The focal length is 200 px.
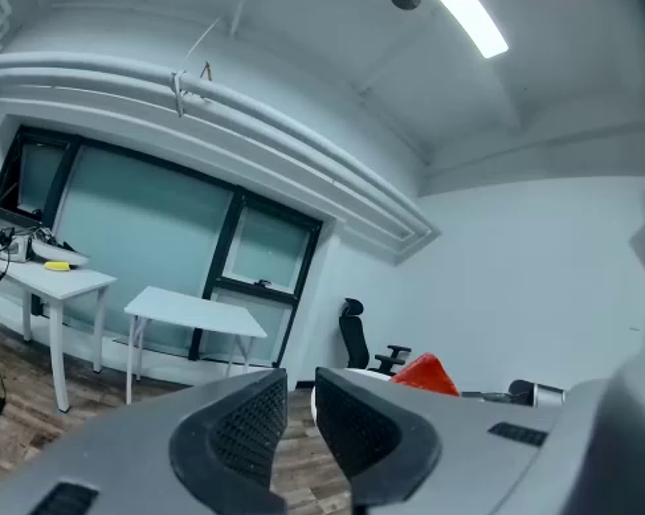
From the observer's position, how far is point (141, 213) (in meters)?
1.300

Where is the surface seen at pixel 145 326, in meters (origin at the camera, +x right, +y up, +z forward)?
(-1.171, -0.453, 0.981)

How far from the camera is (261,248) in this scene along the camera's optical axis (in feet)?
6.163

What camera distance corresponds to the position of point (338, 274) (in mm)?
1981

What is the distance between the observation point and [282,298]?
6.419ft

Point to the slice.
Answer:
[427, 376]

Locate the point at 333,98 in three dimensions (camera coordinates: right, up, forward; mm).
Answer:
(148, 1646, 1792)

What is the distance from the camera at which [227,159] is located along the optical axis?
1.424m

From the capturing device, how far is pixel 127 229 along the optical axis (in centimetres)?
124.3

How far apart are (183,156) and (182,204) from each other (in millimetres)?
422

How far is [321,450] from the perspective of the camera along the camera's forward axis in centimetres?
106.0

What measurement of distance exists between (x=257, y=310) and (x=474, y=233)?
2.254 meters

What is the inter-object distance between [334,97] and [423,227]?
5.457 feet

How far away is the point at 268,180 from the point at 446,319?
2046 millimetres

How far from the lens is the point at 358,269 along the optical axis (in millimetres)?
2111

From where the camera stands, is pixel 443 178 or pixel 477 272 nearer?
pixel 477 272

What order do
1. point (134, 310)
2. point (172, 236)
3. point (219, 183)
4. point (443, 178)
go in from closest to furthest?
1. point (134, 310)
2. point (172, 236)
3. point (219, 183)
4. point (443, 178)

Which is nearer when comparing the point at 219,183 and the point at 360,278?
the point at 219,183
